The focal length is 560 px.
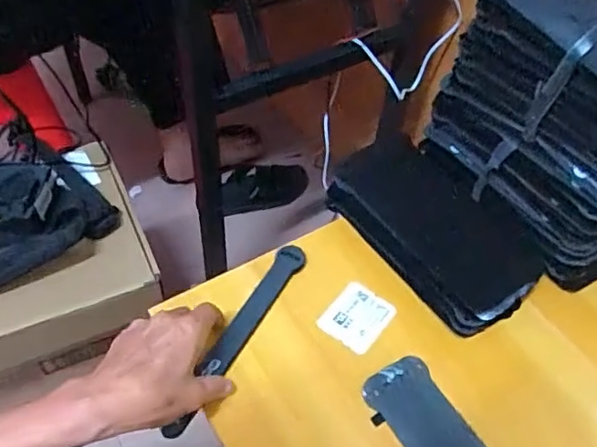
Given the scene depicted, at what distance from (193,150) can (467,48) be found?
33.69 inches

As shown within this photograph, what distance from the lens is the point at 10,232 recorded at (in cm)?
69.4

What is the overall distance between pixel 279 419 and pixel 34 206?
452mm

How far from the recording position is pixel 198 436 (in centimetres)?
86.8

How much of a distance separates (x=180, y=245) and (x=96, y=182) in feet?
1.70

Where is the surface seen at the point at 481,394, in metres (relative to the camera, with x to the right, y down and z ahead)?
(0.150, 0.141, 0.460)

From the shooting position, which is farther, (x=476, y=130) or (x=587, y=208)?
(x=476, y=130)

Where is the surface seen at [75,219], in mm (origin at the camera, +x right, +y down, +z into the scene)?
(-284, -5, 714)

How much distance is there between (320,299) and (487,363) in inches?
5.98

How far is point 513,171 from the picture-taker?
0.52 meters

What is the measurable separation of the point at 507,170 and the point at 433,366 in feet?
0.64

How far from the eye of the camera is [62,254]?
0.69 m

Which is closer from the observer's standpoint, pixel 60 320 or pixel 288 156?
pixel 60 320

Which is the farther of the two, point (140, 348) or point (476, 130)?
point (476, 130)

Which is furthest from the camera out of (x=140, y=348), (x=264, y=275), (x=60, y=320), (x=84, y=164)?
(x=84, y=164)

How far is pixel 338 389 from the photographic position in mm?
454

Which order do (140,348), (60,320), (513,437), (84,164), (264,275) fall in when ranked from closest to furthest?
(140,348) < (513,437) < (264,275) < (60,320) < (84,164)

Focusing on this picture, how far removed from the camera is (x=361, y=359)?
0.47 metres

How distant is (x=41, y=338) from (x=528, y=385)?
52.5cm

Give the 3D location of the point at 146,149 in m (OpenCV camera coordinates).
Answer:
(-0.343, -0.168, 1.264)

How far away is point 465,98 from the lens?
53.9 centimetres

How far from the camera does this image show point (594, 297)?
0.51 m

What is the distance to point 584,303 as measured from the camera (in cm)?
50.1
